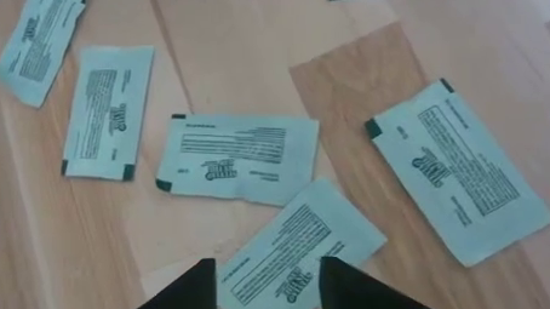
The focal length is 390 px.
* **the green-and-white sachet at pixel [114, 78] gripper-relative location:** Left by 6.6 cm, up by 5.0 cm, forward by 9.1 cm
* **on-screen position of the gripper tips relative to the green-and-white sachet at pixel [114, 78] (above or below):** Below
